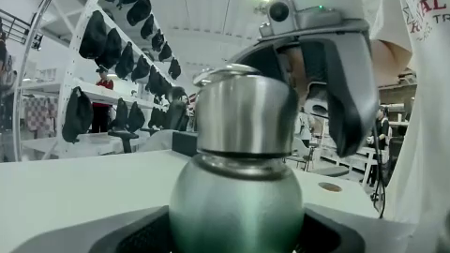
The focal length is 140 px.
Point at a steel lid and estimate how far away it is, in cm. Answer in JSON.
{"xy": [246, 113], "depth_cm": 6.5}
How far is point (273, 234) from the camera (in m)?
0.061
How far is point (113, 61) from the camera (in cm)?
65.2
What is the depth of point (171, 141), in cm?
100.1
